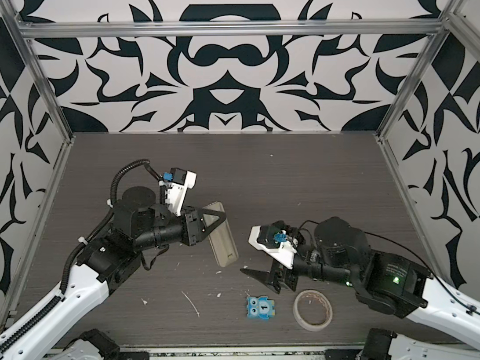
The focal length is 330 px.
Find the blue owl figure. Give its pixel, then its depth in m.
(263, 307), 0.828 m
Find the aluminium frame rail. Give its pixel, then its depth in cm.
(13, 27), 92.3 cm
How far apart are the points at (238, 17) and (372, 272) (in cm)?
74.9
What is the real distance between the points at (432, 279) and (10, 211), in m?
1.00
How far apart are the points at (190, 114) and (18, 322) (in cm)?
87.4
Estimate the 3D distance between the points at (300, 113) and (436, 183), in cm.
48.1
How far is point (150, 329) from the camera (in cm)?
82.1
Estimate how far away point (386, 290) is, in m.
0.48
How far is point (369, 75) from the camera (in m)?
1.09
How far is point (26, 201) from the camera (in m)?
1.01
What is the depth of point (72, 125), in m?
1.25
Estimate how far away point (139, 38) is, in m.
0.99
